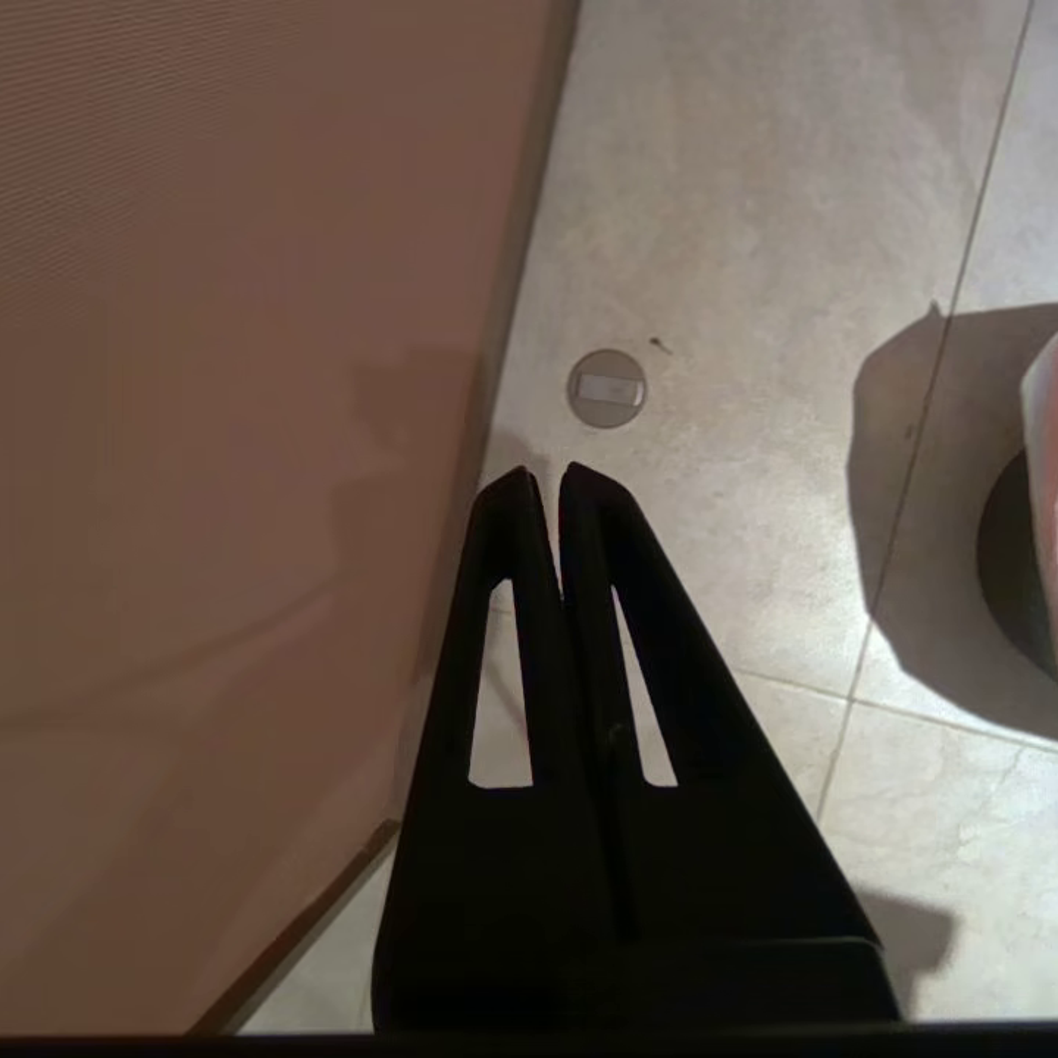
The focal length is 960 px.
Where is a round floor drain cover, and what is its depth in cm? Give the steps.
Location: (604, 379)
Opposite edges: (567, 388), (645, 388)
Span in pixels = 645 − 567 = 78 px
True span ≈ 5.8 cm
Distance from the camera = focal length × true span / span in pixels = 960 × 5.8 / 78 = 71.4 cm
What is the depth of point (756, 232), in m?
0.688
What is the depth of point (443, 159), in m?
0.524
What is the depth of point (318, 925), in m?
0.593
